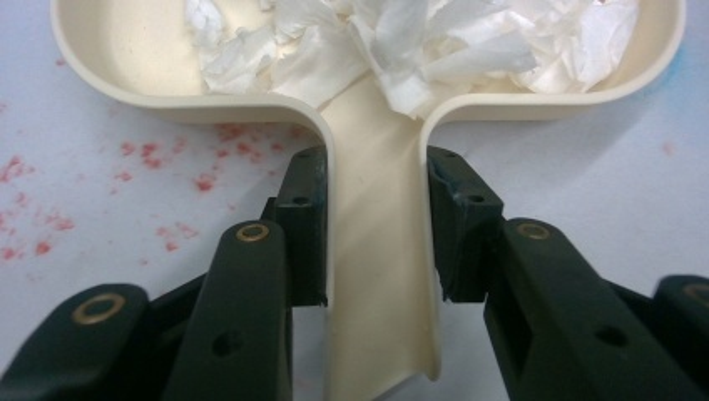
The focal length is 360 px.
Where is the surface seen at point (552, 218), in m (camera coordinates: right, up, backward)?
(0.063, -0.005, -0.115)

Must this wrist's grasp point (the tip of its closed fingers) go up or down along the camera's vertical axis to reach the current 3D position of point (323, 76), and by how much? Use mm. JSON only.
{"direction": "up", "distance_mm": 31}

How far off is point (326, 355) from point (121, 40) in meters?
0.10

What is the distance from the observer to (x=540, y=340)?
0.06m

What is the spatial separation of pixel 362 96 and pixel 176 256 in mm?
75

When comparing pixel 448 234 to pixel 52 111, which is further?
pixel 52 111

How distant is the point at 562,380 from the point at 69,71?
0.16 metres

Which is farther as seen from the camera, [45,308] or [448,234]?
[45,308]

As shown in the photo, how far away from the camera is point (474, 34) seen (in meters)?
0.10

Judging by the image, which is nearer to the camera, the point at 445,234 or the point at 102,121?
the point at 445,234

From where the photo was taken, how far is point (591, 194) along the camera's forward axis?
117 mm

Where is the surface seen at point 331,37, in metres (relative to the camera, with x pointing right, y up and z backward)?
(-0.007, 0.047, -0.104)

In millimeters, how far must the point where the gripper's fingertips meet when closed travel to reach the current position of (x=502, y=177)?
44

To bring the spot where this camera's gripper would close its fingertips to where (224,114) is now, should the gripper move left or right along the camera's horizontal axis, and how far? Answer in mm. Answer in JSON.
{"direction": "left", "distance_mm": 37}

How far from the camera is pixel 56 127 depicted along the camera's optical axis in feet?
0.38

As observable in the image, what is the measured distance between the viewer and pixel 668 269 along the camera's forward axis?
0.12 m

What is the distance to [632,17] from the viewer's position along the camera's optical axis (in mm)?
104

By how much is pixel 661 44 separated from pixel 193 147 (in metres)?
0.14

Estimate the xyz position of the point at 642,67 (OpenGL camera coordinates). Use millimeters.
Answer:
(75, 35, -94)

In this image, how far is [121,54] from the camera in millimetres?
104

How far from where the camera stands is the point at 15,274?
0.11m

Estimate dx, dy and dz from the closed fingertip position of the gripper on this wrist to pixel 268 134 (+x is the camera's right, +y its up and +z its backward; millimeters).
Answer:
(-33, 17, -9)

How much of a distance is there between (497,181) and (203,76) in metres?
0.10

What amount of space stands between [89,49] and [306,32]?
0.192 ft

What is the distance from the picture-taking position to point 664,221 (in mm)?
116
